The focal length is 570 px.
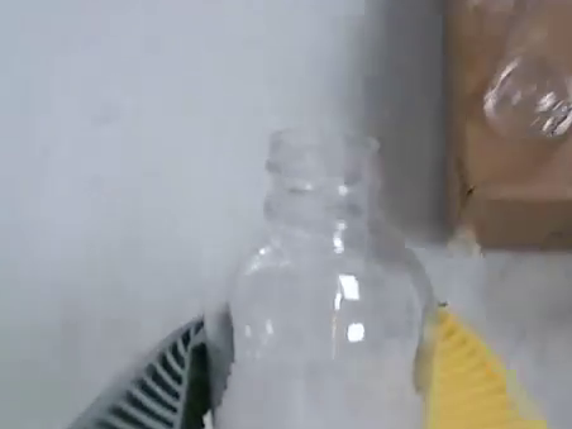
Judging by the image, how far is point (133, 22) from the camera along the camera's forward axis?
0.266 metres

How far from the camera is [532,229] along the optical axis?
192 millimetres

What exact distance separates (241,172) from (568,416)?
0.152 m

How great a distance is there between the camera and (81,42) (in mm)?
267

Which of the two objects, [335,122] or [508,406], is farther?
[335,122]

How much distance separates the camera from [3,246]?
246mm

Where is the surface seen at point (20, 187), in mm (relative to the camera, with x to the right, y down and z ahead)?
(-117, -12, 253)

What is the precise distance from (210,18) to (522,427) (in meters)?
0.215

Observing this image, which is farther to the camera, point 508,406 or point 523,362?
point 523,362

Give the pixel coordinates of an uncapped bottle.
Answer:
(320,199)

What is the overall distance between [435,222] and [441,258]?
1.5cm

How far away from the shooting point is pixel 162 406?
4.67 inches

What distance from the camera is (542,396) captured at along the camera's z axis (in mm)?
202

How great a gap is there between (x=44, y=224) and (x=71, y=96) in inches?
2.37

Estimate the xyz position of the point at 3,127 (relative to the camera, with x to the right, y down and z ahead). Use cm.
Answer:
(-12.9, -4.0, 26.2)

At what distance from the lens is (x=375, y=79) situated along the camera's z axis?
9.57 inches

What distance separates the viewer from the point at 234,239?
0.758ft
